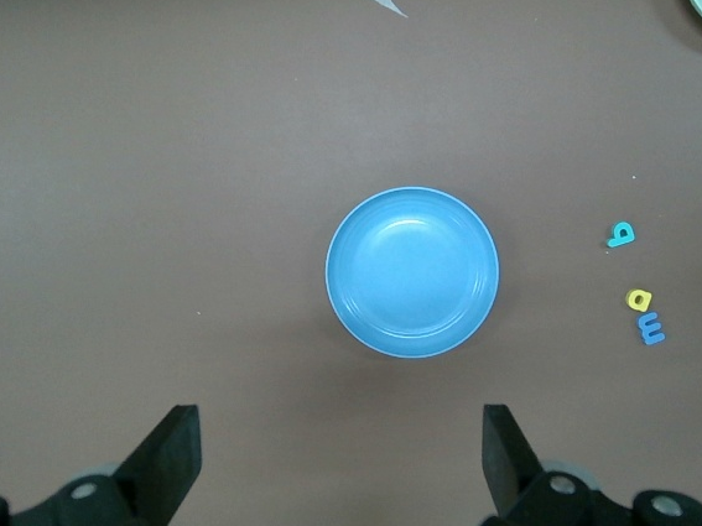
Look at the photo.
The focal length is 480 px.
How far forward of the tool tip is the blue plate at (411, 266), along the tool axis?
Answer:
0.401 m.
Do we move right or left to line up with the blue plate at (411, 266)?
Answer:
Right.
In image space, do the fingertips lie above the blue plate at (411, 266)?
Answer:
No.
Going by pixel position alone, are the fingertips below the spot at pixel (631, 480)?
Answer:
No.
